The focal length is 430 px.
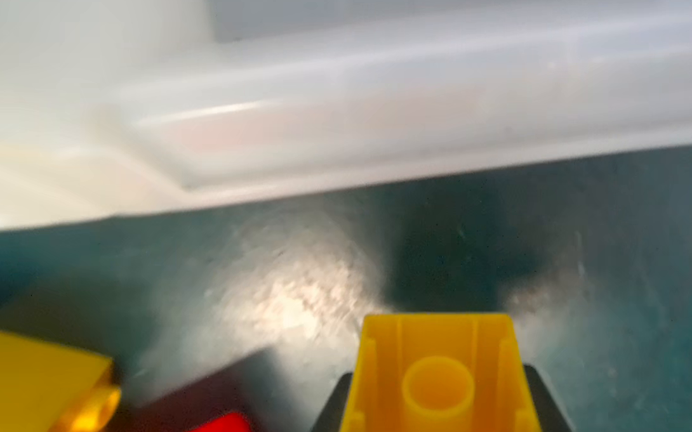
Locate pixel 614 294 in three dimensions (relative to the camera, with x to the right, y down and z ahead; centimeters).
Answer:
(7.3, 2.0, 10.8)

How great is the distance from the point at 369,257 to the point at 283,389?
0.154 feet

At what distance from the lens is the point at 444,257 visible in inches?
4.46

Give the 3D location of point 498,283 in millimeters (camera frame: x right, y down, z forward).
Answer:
(42, 17, 113)

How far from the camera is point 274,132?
0.07 meters

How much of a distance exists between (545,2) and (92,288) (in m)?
0.14

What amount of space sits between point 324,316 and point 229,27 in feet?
0.24

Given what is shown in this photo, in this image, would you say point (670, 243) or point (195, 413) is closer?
point (670, 243)

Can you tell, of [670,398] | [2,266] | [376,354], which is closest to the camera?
[376,354]

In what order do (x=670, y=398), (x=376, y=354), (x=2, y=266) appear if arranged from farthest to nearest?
(x=2, y=266)
(x=670, y=398)
(x=376, y=354)

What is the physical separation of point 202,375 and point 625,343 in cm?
12.0

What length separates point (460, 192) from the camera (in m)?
0.11

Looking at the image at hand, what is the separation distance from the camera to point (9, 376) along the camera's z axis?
0.423 ft

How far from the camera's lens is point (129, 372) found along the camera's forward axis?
0.468ft

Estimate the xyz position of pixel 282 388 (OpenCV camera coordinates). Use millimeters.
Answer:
(-16, 45, 136)

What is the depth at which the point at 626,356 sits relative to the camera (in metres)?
0.11

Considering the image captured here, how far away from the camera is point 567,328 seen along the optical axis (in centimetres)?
11.4

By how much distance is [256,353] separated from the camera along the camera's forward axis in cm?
13.4

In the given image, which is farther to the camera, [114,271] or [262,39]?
[114,271]

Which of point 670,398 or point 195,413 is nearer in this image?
point 670,398

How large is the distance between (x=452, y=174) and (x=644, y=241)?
5.4cm

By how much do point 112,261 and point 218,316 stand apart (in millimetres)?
31

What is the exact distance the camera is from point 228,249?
12.4 centimetres
